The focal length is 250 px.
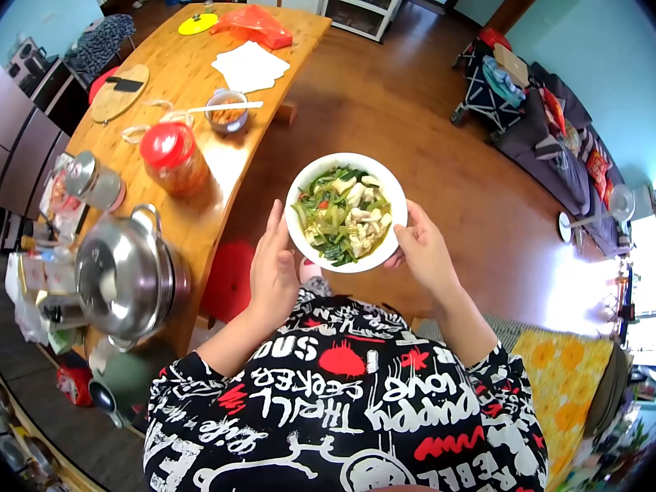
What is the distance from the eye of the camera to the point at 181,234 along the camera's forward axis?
0.656m

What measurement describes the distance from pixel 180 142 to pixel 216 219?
0.255 metres

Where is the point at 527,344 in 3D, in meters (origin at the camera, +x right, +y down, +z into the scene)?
(0.636, 0.324, 0.574)

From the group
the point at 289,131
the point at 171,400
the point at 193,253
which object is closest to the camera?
the point at 171,400

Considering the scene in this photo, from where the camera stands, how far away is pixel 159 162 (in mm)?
481

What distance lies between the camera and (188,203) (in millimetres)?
666

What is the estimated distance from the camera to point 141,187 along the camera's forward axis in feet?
2.119

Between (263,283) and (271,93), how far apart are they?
733 mm

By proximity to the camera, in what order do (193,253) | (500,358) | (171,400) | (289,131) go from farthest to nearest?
(289,131) > (193,253) > (500,358) > (171,400)

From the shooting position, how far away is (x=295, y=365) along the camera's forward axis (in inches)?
9.95

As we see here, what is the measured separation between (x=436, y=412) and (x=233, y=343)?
10.83 inches

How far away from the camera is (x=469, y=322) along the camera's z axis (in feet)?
1.030

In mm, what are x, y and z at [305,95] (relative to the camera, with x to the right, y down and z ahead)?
(-167, -1144, 1690)

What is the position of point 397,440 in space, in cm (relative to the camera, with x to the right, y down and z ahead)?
(6.2, 17.2, 16.9)

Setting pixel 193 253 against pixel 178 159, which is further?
pixel 193 253

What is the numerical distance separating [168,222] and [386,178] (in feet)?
2.077

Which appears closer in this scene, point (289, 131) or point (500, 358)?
point (500, 358)

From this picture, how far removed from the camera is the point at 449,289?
1.038ft

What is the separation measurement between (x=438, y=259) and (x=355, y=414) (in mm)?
221

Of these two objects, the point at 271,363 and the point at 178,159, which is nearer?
the point at 271,363

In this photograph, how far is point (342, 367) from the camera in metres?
0.261

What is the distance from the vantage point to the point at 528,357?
54.0cm

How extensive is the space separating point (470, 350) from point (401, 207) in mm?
245
